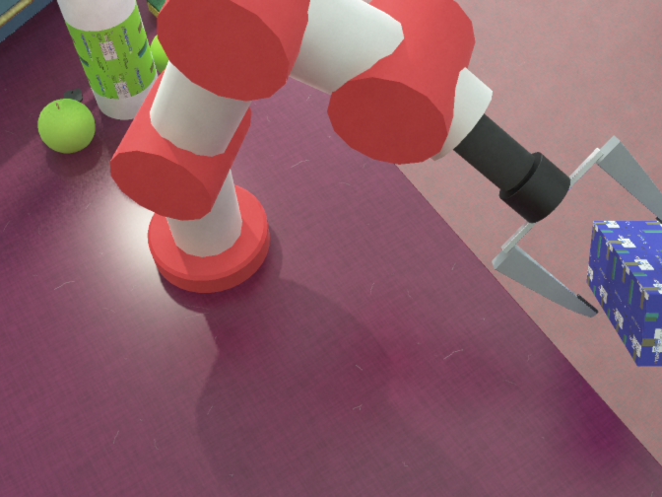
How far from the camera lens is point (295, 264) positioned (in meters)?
1.000

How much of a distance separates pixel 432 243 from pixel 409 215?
0.159ft

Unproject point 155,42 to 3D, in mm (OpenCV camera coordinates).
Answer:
(-234, -273, 1134)

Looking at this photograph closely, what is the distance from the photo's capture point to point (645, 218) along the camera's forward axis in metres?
1.834

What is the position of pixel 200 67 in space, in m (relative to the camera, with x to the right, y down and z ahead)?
(-0.103, -0.143, 0.671)

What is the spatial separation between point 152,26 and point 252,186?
33.7 cm

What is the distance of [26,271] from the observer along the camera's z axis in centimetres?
101.0

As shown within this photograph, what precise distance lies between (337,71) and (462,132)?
0.409ft

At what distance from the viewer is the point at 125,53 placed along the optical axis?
1.047 m

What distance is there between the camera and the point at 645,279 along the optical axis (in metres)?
0.756

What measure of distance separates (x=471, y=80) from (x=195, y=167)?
268mm

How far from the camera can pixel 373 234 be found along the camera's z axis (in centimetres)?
101.9

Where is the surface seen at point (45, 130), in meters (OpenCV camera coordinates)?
(-0.355, -0.147, 1.062)

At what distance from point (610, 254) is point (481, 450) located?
23.7 cm

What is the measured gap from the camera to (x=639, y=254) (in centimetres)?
81.0

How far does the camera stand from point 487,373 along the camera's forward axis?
0.914 metres

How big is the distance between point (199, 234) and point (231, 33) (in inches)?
13.49

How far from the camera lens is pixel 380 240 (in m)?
1.014
